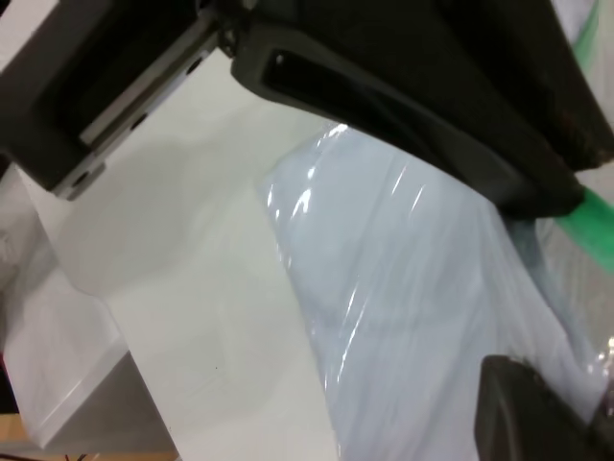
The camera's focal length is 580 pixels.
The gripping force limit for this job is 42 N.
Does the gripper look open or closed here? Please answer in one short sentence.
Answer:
The gripper looks open, with a gap between its black fingers.
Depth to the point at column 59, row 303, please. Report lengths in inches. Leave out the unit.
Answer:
38.0
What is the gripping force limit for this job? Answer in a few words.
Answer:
42 N
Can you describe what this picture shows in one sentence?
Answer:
A close-up of black robotic gripper parts over a shiny, pale plastic-wrapped item, with a white surface beside it and a bit of bright green at the right.
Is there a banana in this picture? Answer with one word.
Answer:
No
